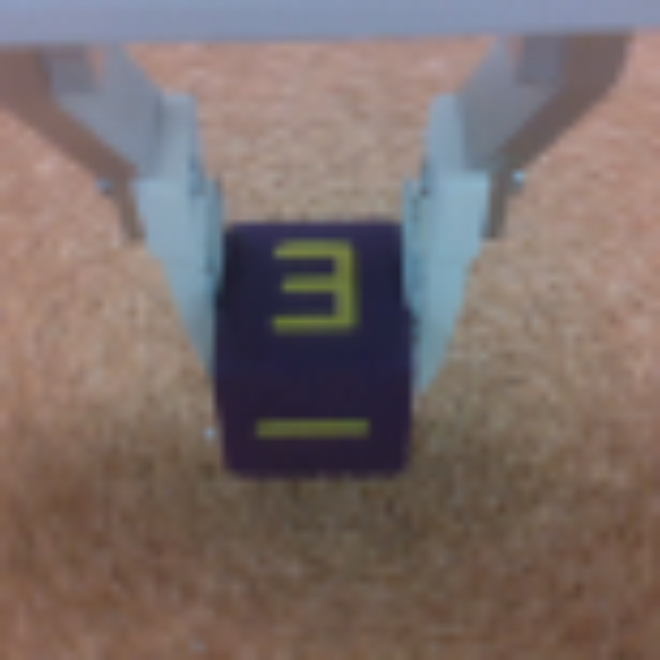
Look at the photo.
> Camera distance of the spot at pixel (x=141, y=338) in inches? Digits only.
9.0
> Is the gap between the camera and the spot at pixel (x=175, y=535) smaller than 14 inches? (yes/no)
yes
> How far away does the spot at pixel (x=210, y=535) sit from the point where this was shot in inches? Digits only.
7.7
